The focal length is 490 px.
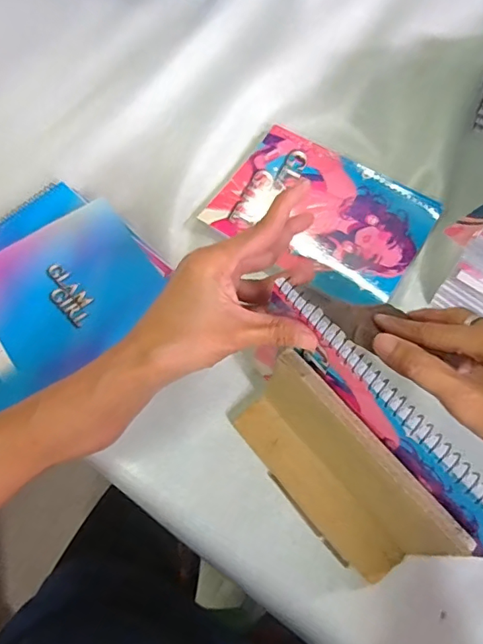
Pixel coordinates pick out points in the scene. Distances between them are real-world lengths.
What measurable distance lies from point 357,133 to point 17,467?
0.484 meters

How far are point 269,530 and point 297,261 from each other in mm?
236

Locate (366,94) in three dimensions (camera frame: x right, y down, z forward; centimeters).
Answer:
(14.7, -26.9, 57.7)

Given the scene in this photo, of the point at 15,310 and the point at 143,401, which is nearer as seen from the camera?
the point at 143,401

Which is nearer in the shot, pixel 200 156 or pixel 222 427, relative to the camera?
pixel 222 427

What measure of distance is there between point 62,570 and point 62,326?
0.986 feet

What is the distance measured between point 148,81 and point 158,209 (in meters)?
0.184

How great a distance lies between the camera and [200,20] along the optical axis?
0.612 meters

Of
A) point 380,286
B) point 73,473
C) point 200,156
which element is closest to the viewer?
point 380,286

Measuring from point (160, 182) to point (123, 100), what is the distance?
0.132m

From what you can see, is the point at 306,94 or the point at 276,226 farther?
the point at 306,94

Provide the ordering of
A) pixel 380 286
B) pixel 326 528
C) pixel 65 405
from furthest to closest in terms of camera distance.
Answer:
1. pixel 380 286
2. pixel 326 528
3. pixel 65 405

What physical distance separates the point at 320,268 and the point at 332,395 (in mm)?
179

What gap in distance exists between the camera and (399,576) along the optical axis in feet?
1.224

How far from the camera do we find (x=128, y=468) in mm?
392

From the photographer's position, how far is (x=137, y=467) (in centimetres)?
39.4

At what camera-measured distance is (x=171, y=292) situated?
0.969ft

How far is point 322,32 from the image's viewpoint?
1.993ft

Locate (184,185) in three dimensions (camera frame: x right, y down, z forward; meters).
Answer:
(-0.060, -0.144, 0.510)

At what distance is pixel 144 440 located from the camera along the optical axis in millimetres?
401

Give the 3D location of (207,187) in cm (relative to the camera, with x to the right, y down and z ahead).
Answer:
(-3.6, -14.2, 51.1)

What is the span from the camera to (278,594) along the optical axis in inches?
14.66

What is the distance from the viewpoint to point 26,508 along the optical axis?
119.8cm
